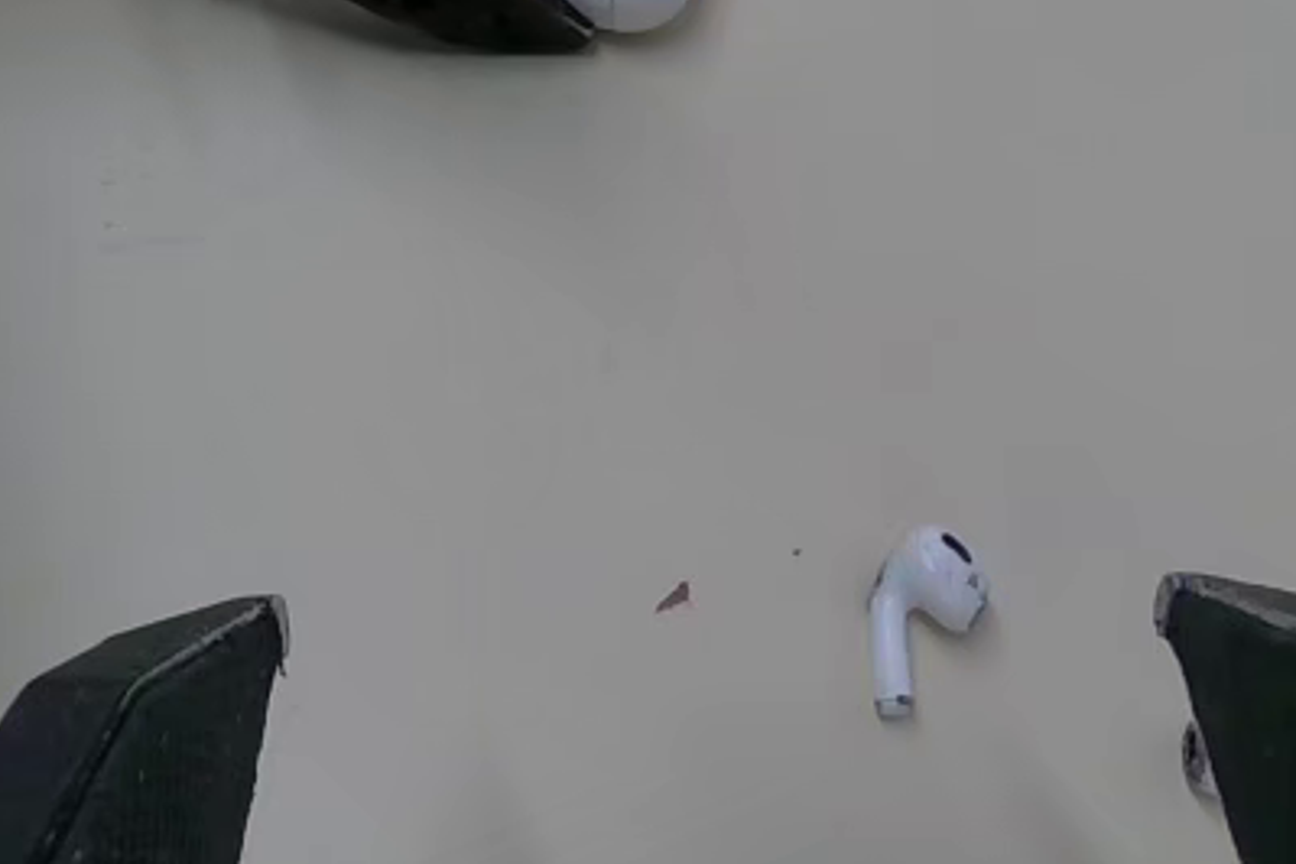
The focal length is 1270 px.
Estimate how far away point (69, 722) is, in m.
0.073
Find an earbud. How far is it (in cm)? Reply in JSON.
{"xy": [924, 570], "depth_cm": 20.2}
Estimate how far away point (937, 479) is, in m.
0.218
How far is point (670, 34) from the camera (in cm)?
27.4
